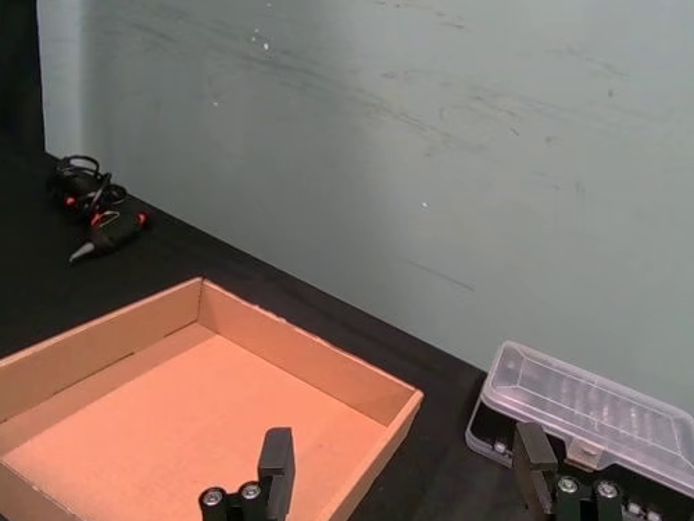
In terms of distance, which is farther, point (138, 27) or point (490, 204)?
point (138, 27)

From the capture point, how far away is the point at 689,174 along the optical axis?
0.59 metres

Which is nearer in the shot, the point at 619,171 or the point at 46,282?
the point at 46,282

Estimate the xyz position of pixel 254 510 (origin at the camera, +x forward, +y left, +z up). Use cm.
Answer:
(13.3, 2.2, -6.1)

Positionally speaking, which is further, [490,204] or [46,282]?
[490,204]

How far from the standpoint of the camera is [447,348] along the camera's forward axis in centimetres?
80.8

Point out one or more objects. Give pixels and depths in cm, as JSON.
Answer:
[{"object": "box", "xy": [17, 495], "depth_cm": 25.4}]

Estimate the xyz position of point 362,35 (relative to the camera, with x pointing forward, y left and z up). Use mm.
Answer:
(752, -22, 311)

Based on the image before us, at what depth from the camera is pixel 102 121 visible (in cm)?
107.6

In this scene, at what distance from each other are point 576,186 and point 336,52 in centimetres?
38.0

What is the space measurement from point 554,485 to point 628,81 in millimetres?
593

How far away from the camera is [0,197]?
570mm

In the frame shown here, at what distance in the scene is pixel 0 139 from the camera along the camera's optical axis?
714 millimetres

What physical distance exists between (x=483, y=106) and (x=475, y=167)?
0.08 m

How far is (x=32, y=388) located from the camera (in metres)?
0.33

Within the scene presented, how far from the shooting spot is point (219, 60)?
2.916ft

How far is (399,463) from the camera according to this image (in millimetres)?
365

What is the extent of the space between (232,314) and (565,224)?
1.467 ft
